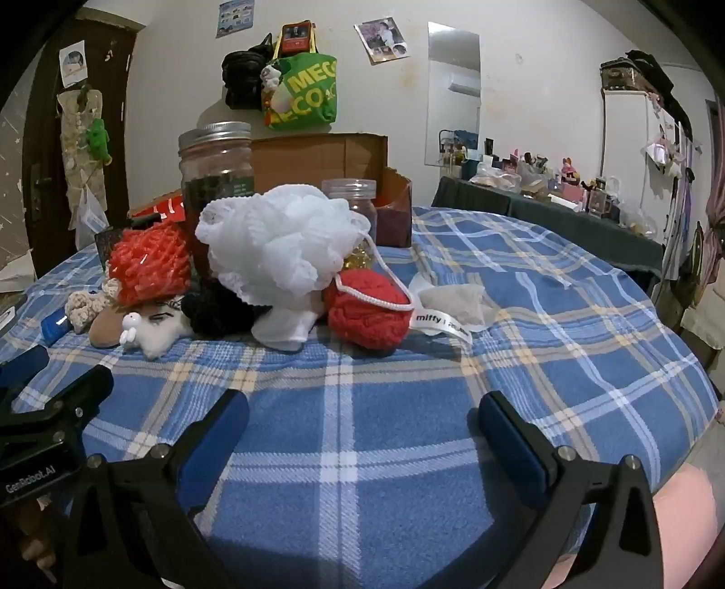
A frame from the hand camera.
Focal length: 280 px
Looking at the spot at <422, 287> and the spot at <204, 219>, the one further back is the spot at <422, 287>.
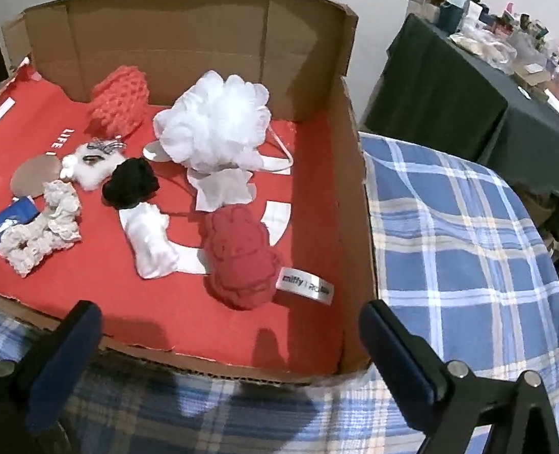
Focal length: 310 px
Looking at the spot at <482, 181> and the spot at <241, 318>, the one further back is the spot at <482, 181>.
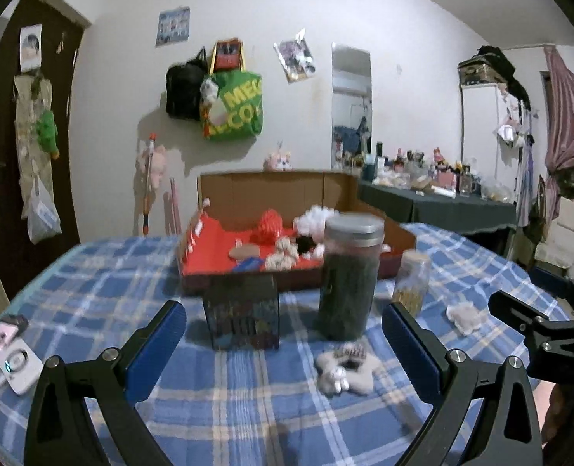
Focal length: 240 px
Looking at the spot at <421, 95> and the spot at <165, 69>, the one further back is the spot at <421, 95>.
